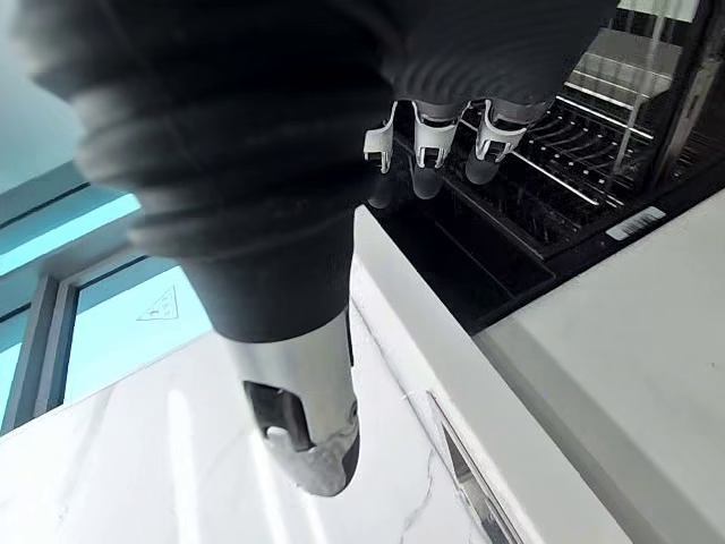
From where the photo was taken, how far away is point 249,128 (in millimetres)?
42

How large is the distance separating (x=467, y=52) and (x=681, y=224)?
18.43 inches

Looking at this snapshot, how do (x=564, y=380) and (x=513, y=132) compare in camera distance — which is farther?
(x=564, y=380)

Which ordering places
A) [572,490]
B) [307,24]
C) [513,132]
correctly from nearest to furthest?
[307,24], [513,132], [572,490]

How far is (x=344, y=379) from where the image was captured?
71 millimetres

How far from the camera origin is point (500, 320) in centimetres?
35.3

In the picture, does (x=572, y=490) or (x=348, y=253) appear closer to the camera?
(x=348, y=253)

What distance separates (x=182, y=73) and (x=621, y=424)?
0.35 m

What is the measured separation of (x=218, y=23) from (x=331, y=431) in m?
0.07

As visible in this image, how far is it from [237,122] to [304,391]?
0.146 ft

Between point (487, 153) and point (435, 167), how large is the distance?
27 mm

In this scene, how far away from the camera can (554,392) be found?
0.29 metres

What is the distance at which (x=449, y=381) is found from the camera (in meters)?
0.27

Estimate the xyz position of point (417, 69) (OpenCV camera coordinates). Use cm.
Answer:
(1.2, -4.1, 6.5)

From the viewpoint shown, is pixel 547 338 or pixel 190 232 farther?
pixel 547 338

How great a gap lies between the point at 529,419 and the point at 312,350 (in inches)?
9.45

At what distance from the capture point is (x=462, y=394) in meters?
0.26

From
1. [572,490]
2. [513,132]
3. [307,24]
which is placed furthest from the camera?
[572,490]

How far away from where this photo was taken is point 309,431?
67 mm

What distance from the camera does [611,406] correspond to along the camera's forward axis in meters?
0.28

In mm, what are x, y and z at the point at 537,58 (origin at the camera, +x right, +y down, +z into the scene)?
(39, -48, 73)

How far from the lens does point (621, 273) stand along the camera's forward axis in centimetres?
35.7

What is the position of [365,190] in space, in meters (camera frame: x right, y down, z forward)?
(0.002, -0.016, 0.056)
